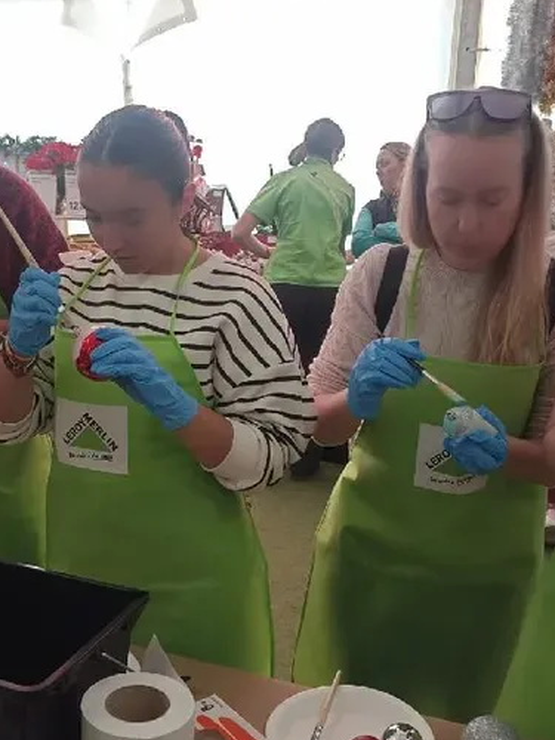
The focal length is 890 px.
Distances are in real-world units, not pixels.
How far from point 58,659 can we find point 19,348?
2.06 ft

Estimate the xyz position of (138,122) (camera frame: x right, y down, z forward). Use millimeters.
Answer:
(-248, -440, 1577)

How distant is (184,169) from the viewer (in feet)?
5.37

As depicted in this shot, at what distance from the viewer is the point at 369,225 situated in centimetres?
573

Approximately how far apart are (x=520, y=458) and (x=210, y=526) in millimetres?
602

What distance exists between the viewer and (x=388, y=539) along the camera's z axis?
1.81m

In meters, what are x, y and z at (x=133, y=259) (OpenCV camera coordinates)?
(-0.27, -0.21, 1.67)

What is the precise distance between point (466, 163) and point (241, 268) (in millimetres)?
465

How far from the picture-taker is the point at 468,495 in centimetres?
178

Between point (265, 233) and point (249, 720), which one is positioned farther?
point (265, 233)

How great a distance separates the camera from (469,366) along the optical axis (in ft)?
5.86

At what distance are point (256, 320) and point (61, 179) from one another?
3.12 metres

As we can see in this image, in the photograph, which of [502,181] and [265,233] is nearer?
[502,181]

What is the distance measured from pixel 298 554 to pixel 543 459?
2.59 m

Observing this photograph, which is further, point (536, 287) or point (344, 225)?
point (344, 225)

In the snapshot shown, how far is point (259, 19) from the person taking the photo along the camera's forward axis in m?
6.17

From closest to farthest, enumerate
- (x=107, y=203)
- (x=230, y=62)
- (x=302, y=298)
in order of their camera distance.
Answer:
(x=107, y=203) < (x=302, y=298) < (x=230, y=62)

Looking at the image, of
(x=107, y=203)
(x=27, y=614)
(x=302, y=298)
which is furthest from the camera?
(x=302, y=298)

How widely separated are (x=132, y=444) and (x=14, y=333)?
11.9 inches

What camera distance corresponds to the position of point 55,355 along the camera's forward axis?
5.59ft

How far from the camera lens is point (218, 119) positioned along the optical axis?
21.9ft

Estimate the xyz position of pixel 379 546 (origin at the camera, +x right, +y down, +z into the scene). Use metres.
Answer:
(0.21, 0.36, 1.82)

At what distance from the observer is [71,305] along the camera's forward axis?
5.69 feet
